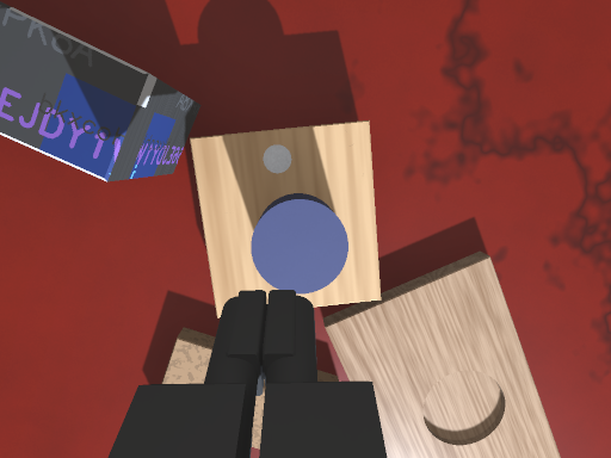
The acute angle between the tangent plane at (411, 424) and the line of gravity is 90 degrees.
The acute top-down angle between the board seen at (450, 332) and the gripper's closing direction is 67 degrees.
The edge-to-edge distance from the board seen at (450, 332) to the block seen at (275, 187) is 0.7 cm.
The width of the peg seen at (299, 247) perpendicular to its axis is 3.5 cm.
